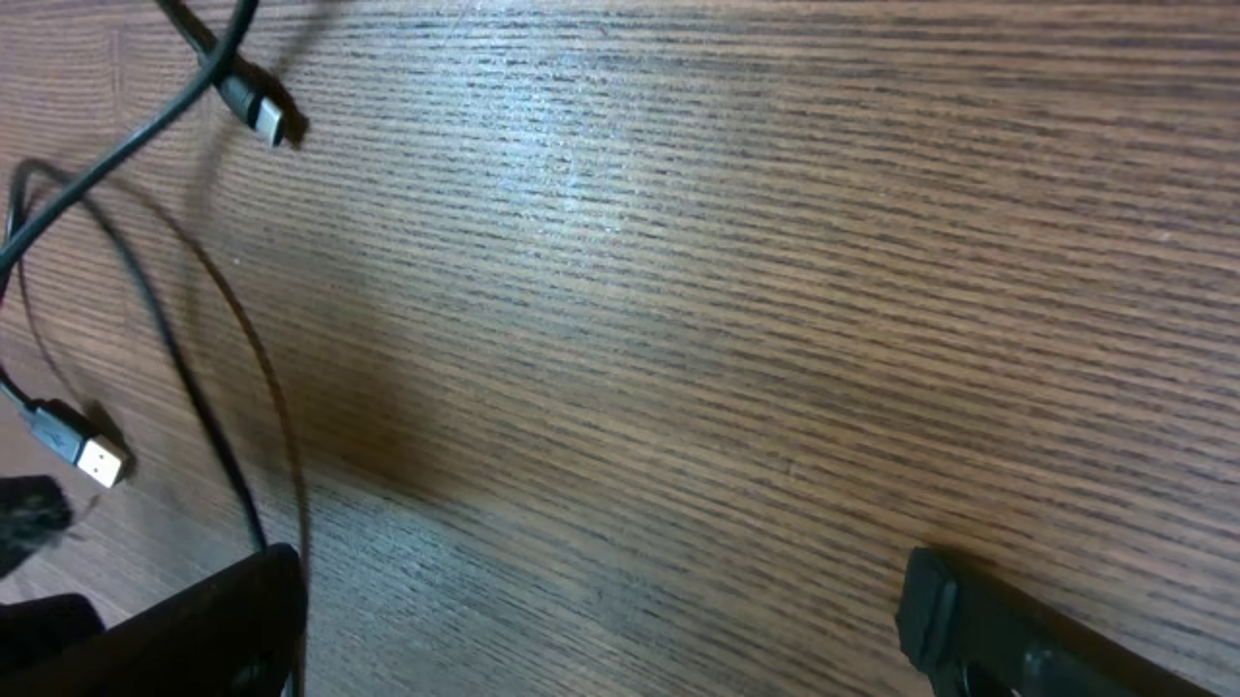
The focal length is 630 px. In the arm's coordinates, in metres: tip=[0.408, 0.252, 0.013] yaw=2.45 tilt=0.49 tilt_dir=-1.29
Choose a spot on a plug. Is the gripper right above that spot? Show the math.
Plug: at (62, 428)
Spot straight below the gripper: (664, 517)
Offset right in the picture ≈ -0.189 m
Offset up in the picture ≈ -0.005 m (measured in the arm's xy plane; from this camera angle, the point appears above the landing spot)
Picture right, in the arm's axes = (cos(yaw), sin(yaw)) = (cos(2.45), sin(2.45)) = (-0.770, 0.638)
Picture up, in the arm's axes = (-sin(yaw), cos(yaw)) = (-0.638, -0.770)
Move = offset right × picture right + offset up × picture up = -0.189 × (-0.770, 0.638) + (-0.005) × (-0.638, -0.770) = (0.149, -0.117) m
New position = tip + move = (0.408, 0.252) + (0.149, -0.117) = (0.557, 0.135) m
Distance to move = √(0.149² + (-0.117)²) = 0.189 m
Lined up (within 0.02 m)? 0.189 ≥ 0.02, so no
